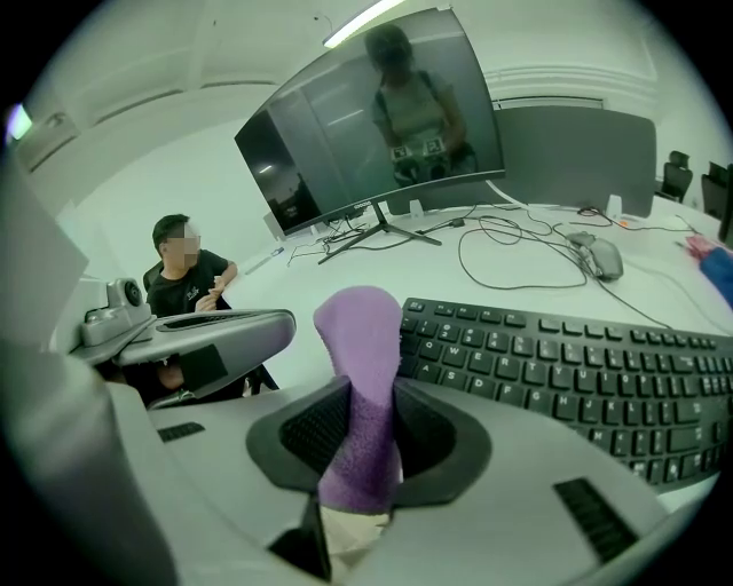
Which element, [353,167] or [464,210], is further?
[464,210]

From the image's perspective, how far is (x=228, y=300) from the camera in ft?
1.94

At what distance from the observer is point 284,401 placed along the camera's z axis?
0.216ft

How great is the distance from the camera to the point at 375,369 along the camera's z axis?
10.3 centimetres

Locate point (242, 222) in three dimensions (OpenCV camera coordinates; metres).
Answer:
(-1.595, -0.885, 1.774)

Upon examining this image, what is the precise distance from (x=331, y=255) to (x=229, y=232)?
6.886ft

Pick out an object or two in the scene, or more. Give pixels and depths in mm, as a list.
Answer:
- purple cloth [361,389]: 98 mm

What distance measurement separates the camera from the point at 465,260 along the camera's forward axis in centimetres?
25.2

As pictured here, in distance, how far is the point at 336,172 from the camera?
0.35m

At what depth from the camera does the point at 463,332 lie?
0.13 m

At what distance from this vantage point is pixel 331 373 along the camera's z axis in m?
0.18

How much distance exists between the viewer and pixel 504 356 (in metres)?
0.10

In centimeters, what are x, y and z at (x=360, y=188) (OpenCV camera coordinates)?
(-2.4, -24.3, 36.1)

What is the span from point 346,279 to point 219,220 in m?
2.30

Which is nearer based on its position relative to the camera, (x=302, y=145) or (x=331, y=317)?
(x=331, y=317)

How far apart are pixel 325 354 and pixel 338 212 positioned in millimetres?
358

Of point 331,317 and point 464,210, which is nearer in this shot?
point 331,317

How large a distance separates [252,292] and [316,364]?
48.8cm
